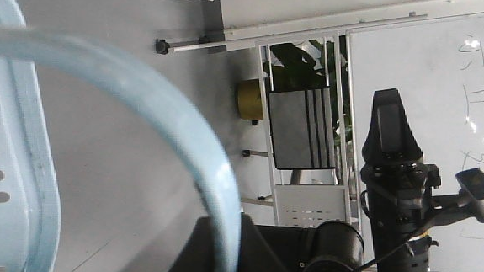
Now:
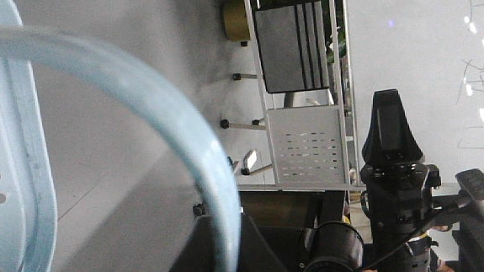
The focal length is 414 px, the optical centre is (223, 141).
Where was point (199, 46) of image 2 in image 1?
[214, 121]
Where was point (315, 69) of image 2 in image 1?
[322, 149]
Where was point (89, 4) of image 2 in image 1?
hidden
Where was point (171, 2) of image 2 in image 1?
[192, 80]
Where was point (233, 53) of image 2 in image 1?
[244, 131]
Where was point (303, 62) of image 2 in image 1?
[311, 142]
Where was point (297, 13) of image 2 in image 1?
[307, 97]
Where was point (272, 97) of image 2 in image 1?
[280, 173]
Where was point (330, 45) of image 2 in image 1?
[336, 130]
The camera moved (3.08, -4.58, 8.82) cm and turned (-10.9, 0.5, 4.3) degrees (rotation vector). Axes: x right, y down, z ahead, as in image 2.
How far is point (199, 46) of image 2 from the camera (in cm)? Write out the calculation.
In image 1: (214, 121)
Lens distortion: small
With the camera's turn undone = (214, 121) rotated by (10.9, -0.5, -4.3) degrees = (206, 41)
Shift in x = 206 - 199 = 7 px, too small to triangulate
Depth ~ 218.0 cm
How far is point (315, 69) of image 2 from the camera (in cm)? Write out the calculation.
In image 1: (322, 149)
Lens distortion: small
With the camera's turn undone = (322, 149) rotated by (10.9, -0.5, -4.3) degrees = (317, 62)
Shift in y = 62 - 69 = -7 px, too small to triangulate
Depth ~ 189.1 cm
